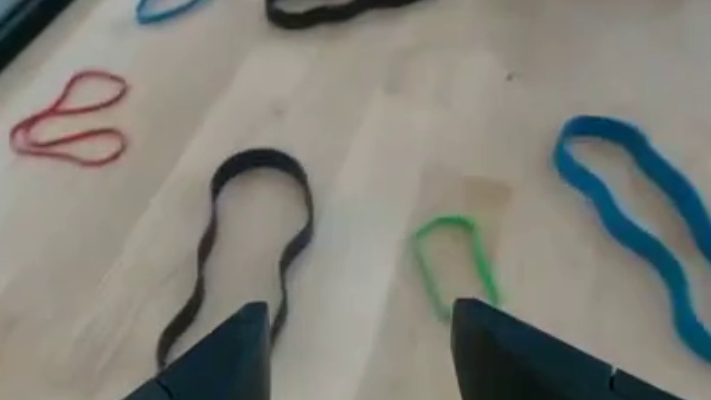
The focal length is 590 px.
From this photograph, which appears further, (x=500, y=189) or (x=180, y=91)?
(x=180, y=91)

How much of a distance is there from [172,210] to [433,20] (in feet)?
0.777

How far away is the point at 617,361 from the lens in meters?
0.270

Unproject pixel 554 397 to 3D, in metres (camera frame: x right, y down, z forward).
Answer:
(0.024, 0.024, 0.072)

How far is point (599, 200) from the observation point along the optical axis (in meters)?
0.324

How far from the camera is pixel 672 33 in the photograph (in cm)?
42.6

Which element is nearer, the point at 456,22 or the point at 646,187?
the point at 646,187

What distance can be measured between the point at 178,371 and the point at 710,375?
0.879ft

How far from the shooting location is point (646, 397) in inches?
2.75

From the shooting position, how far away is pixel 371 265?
0.976 feet

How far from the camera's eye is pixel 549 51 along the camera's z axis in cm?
41.1

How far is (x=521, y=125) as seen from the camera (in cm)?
36.5

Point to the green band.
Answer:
(455, 261)

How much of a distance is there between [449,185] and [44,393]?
22.9cm

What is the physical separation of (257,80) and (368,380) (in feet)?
0.709

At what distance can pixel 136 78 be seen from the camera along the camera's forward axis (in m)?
0.386

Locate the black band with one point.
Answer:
[241,247]

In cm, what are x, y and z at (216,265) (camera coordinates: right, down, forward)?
(-7.2, 3.3, 29.4)

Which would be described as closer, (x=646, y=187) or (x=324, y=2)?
(x=646, y=187)
